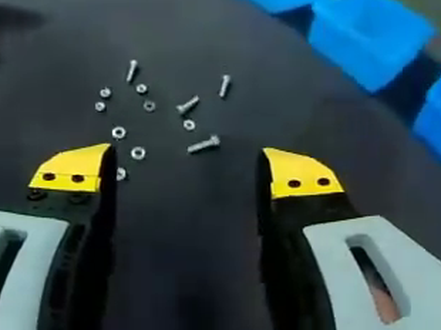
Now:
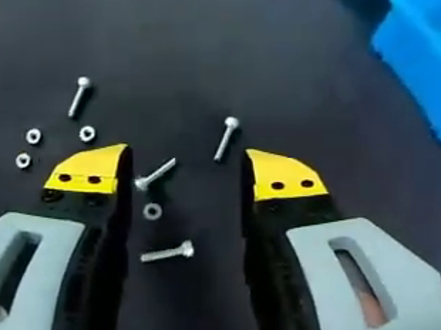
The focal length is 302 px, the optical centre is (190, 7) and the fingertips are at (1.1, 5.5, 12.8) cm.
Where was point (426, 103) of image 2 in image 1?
[351, 70]
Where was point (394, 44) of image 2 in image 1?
[324, 39]
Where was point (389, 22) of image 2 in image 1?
[315, 24]
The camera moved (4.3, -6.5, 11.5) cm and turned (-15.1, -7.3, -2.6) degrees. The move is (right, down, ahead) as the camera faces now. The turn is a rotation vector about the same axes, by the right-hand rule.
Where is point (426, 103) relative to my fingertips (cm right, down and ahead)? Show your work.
In image 1: (351, 70)
Lens distortion: too large to triangulate
Depth: about 15.8 cm
Right of the camera: about 16.8 cm
Down from the camera: about 6.8 cm
Offset = (right, down, depth) - fingertips = (16.8, 6.8, 15.8) - (1.1, 5.5, 12.8) = (15.7, 1.3, 3.0) cm
If I closed now, would that point be between the fingertips? no
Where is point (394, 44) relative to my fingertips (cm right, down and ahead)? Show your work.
In image 1: (324, 39)
Lens distortion: large, but it has little effect on this depth
Without the rotation = (324, 39) rotated by (15.1, 7.3, 2.6) degrees = (374, -34)
Disparity in y = -34 - 44 = -78 px
Pixels from centre = -34 - 7 = -41 px
Depth = (focal length * move down - pixels from centre * move ahead) / disparity = (302 * (-6.5) - (-41) * 11.5) / (-78) = (-1963 - (-471.5)) / (-78) = -1491.5 / (-78) = 19.1 cm
Right of the camera: about 15.6 cm
Down from the camera: about 2.8 cm
Offset = (right, down, depth) - fingertips = (15.6, 2.8, 19.1) - (1.1, 5.5, 12.8) = (14.5, -2.7, 6.3) cm
If I closed now, would that point be between the fingertips? no
